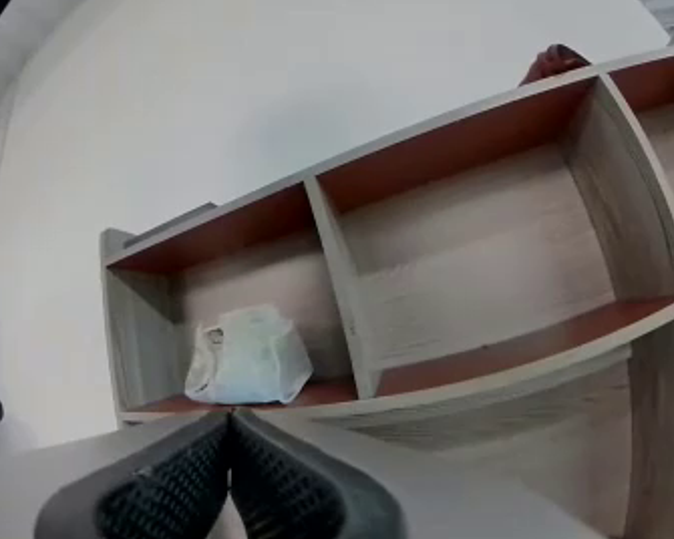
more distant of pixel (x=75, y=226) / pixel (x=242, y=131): Pixel (x=75, y=226)
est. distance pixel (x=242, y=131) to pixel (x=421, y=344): 43.1cm
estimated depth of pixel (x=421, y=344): 37.7cm
